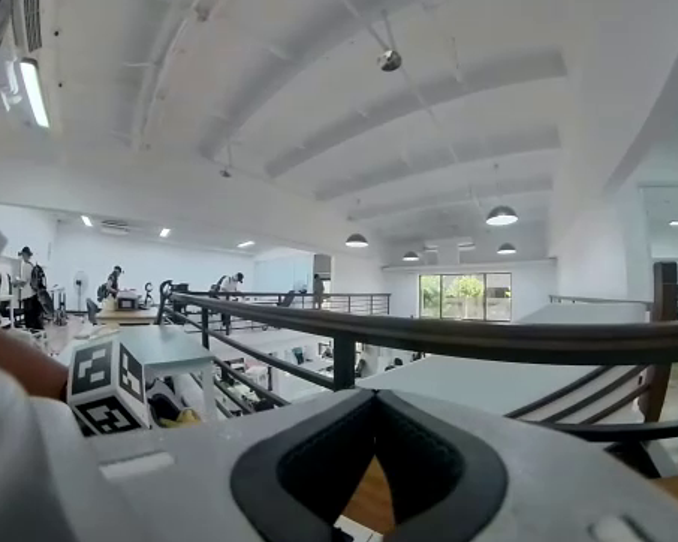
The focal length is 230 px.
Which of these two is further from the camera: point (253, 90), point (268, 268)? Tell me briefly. Point (268, 268) is the farther one.
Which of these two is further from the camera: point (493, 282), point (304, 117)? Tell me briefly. Point (493, 282) is the farther one.
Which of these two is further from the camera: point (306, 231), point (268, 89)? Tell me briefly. Point (306, 231) is the farther one.
